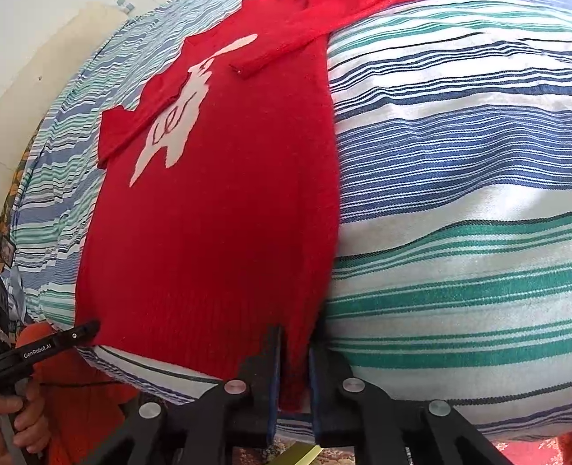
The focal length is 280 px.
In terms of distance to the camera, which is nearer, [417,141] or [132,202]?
[417,141]

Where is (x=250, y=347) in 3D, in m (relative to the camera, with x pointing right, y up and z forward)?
(-0.016, -0.049, 0.113)

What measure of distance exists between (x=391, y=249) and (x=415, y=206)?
0.83 inches

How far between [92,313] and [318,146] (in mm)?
264

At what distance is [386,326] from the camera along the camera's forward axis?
8.3 centimetres

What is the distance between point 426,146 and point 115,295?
0.818 feet

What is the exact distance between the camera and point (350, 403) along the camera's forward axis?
66 millimetres

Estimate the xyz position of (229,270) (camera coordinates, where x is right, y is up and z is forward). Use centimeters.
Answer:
(-2.9, -1.9, 14.0)

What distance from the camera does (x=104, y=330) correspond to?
20.1 cm

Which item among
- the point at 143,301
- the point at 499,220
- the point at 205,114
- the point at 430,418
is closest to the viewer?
the point at 430,418

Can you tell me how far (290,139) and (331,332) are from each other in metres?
0.108

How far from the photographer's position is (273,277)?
12.4cm

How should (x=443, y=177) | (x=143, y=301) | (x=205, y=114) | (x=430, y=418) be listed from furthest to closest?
1. (x=205, y=114)
2. (x=143, y=301)
3. (x=443, y=177)
4. (x=430, y=418)

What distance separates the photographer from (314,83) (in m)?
0.166

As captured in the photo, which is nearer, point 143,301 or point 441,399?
point 441,399

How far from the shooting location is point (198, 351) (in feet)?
0.419

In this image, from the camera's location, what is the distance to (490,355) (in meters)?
0.060

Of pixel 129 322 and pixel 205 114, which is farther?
pixel 205 114

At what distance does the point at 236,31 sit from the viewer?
0.314 meters

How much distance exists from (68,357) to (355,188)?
0.436 meters

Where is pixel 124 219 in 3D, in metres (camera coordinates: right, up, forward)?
(-0.161, 0.017, 0.246)

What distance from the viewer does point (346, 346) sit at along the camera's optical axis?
90 mm

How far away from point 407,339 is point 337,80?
6.23 inches
